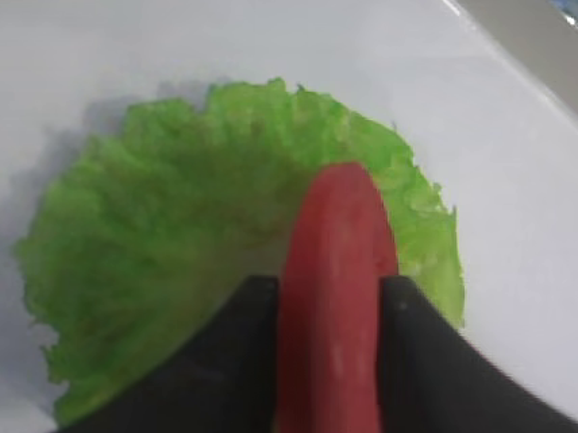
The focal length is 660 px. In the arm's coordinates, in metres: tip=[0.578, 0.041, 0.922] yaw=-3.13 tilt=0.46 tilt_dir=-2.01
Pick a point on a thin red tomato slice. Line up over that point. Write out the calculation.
Thin red tomato slice: pixel (343, 247)
Where the gripper would land: (331, 325)
Gap right in the picture ~ 0.001 m
Gap up in the picture ~ 0.015 m
Picture right, in the arm's axes = (cos(yaw), sin(yaw)) = (cos(-3.13), sin(-3.13)) = (-1.000, -0.012)
Picture up, in the arm's axes = (-sin(yaw), cos(yaw)) = (0.012, -1.000)
Move = gap right * picture right + gap up * picture up = 0.001 * (-1.000, -0.012) + 0.015 * (0.012, -1.000) = (-0.001, -0.015) m
Target = tip + move = (0.578, 0.041) + (-0.001, -0.015) = (0.577, 0.026) m
Length of the move = sqrt((-0.001)**2 + (-0.015)**2) = 0.015 m
Already lined up (within 0.02 m)? 0.015 < 0.02, so yes
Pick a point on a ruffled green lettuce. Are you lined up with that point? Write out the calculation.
Ruffled green lettuce: pixel (177, 207)
Where the gripper would land: (331, 325)
Gap right in the picture ~ -0.029 m
Gap up in the picture ~ 0.022 m
Picture right, in the arm's axes = (cos(yaw), sin(yaw)) = (cos(-3.13), sin(-3.13)) = (-1.000, -0.012)
Picture up, in the arm's axes = (-sin(yaw), cos(yaw)) = (0.012, -1.000)
Move = gap right * picture right + gap up * picture up = -0.029 * (-1.000, -0.012) + 0.022 * (0.012, -1.000) = (0.029, -0.022) m
Target = tip + move = (0.578, 0.041) + (0.029, -0.022) = (0.607, 0.019) m
Length of the move = sqrt(0.029**2 + (-0.022)**2) = 0.036 m
Lined up (within 0.02 m)? 0.036 >= 0.02, so no
